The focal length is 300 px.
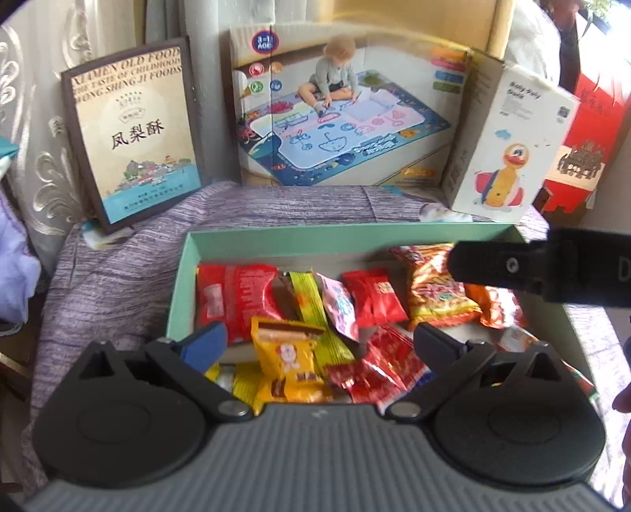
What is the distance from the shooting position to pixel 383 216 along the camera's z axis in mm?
383

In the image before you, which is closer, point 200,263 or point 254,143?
point 200,263

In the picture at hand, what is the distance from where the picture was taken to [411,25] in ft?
0.992

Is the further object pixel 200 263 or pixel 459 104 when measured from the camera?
pixel 459 104

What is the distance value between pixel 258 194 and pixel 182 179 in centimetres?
11.1

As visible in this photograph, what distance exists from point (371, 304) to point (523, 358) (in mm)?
192

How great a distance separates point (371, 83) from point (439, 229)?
19.6 centimetres

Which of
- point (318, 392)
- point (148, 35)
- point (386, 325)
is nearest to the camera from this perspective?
point (318, 392)

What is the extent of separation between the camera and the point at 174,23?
0.877 feet

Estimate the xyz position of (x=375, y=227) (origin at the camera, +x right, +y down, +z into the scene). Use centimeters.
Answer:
(5.8, -2.5, 29.0)

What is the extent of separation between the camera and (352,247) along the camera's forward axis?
306mm

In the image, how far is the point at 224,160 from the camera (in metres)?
0.393

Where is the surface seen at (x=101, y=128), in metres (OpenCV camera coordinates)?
(-0.258, -0.148, 0.258)

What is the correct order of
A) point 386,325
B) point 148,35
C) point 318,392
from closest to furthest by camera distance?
point 318,392
point 386,325
point 148,35

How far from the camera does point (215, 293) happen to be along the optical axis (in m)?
0.262

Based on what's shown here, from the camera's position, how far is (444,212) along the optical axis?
15.80 inches

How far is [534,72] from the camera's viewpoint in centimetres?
38.2

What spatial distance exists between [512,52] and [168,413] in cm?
64.1

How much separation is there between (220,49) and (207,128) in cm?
11.2

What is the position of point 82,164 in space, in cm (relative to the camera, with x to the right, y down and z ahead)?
(-28.7, -10.8, 26.1)

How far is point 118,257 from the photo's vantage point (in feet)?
0.922

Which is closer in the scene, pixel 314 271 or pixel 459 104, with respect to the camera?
pixel 314 271

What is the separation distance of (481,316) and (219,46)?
424mm
